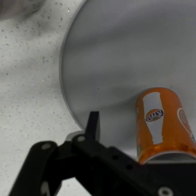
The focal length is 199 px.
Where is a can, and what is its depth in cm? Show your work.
Pixel: (164, 122)
Edge pixels: (136, 126), (188, 123)
Size in pixels = sqrt((188 - 136)^2 + (126 - 123)^2) = 52 px
Physical size: about 5.2 cm
Depth = focal length * physical size / size in pixels = 199 * 5.2 / 52 = 19.9 cm
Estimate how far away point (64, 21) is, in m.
0.216
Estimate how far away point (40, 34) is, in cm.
22.4
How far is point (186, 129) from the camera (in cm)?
18.5
